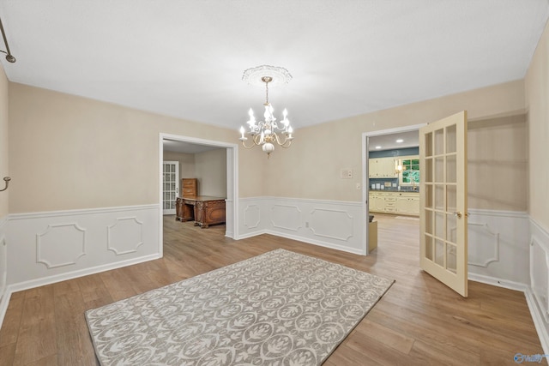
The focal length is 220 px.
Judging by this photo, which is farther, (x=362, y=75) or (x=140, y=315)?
(x=362, y=75)

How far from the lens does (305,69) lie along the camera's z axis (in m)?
2.37

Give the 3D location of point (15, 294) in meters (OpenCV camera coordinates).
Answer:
(-2.94, 1.26, 2.53)

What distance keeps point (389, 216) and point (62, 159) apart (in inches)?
348

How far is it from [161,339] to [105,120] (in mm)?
3037

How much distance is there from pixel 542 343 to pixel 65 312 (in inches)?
163

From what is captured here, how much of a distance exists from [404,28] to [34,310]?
4236 millimetres

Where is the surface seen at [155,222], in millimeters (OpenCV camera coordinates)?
(-2000, 664, 3762)

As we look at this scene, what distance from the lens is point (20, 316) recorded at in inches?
83.7

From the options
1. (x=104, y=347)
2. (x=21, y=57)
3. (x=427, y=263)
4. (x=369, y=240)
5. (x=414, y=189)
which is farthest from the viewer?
(x=414, y=189)

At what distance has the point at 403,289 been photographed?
2.63 m

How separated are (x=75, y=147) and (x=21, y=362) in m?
2.43

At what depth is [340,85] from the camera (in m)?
2.77

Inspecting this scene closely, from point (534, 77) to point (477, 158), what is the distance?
1.00 metres

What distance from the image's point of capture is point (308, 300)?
237 centimetres

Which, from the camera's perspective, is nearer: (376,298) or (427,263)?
(376,298)

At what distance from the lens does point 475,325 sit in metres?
1.98

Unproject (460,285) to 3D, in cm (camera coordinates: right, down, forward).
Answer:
(206, 114, 247)

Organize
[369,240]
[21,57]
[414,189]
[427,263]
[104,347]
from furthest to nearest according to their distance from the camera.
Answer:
[414,189]
[369,240]
[427,263]
[21,57]
[104,347]

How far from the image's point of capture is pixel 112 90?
2.88 m

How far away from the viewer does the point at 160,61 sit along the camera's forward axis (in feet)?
7.22

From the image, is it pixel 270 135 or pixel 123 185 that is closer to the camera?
pixel 270 135

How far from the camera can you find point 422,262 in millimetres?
3166
